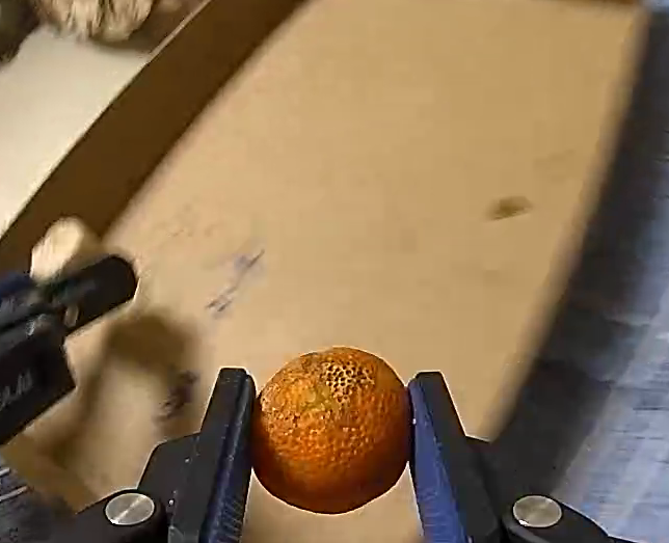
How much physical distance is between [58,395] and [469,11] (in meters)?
0.257

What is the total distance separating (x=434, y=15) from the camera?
300 millimetres

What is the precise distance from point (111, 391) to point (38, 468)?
43 mm

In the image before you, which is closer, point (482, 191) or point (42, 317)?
point (42, 317)

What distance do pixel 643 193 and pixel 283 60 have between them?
19.2 centimetres

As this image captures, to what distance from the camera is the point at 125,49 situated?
2.272 m

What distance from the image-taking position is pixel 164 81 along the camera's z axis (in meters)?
0.292

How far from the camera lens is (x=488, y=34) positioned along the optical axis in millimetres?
277

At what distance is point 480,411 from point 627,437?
43 mm

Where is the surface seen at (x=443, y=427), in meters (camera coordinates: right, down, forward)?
(0.018, 0.025, 0.101)

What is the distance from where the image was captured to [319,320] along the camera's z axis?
0.698ft

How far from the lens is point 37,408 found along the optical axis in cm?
13.0

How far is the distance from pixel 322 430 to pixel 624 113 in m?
0.189

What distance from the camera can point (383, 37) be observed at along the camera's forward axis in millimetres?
303

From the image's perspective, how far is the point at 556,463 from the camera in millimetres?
163

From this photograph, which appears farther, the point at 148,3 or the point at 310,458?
the point at 148,3

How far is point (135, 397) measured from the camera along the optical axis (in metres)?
0.219

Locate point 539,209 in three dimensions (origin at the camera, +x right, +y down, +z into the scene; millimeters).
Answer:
(70, -21, 211)

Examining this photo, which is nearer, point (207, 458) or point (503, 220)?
point (207, 458)

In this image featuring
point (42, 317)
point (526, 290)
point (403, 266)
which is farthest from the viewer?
point (403, 266)

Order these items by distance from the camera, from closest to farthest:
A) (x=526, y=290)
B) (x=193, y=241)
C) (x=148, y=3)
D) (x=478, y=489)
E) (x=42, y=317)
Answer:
(x=478, y=489) < (x=42, y=317) < (x=526, y=290) < (x=193, y=241) < (x=148, y=3)

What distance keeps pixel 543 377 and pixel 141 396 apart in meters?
0.137

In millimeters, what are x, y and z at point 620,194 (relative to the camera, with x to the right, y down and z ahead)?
(100, -25, 206)
